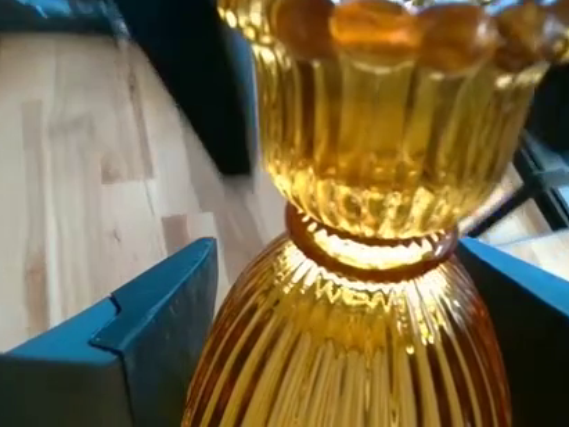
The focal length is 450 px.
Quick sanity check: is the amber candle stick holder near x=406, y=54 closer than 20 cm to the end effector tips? yes
